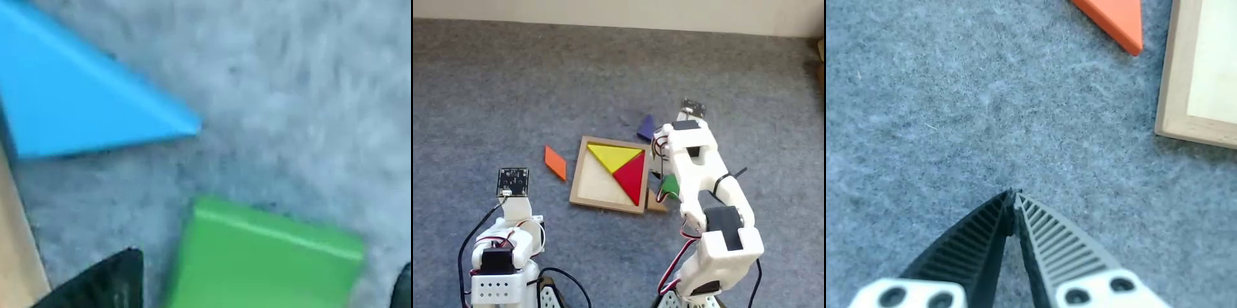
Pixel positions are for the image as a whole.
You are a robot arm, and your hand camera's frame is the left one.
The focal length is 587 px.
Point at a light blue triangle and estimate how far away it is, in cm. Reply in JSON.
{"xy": [67, 90], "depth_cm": 10.3}
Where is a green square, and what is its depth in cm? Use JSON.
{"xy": [261, 286], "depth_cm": 11.5}
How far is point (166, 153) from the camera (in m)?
0.117
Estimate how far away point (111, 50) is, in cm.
11.0
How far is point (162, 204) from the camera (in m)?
0.122
